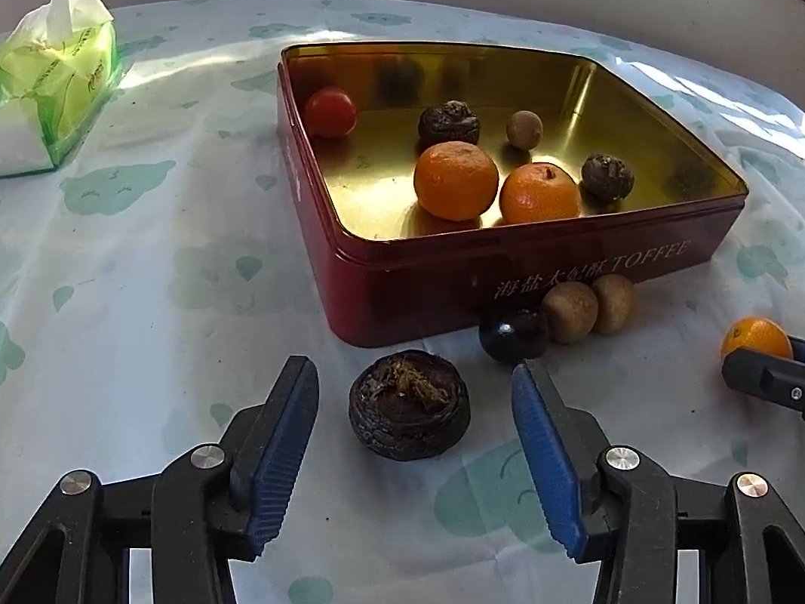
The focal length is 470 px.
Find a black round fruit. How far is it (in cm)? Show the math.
Position in the image: (513, 336)
Opposite edges: (481, 345), (547, 330)
Size in the image = √((547 - 481)² + (345 - 330)²) = 68 px
Physical size ≈ 2.5 cm
Depth = focal length · physical size / size in the image = 470 · 2.5 / 68 = 17.3 cm
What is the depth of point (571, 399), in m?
0.16
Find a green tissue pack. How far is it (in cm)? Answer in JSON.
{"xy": [34, 98], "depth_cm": 18.7}
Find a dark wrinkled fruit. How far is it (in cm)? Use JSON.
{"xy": [409, 415], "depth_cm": 13.2}
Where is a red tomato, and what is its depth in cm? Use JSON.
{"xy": [330, 111], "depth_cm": 25.3}
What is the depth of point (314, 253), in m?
0.18
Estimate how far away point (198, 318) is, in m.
0.16
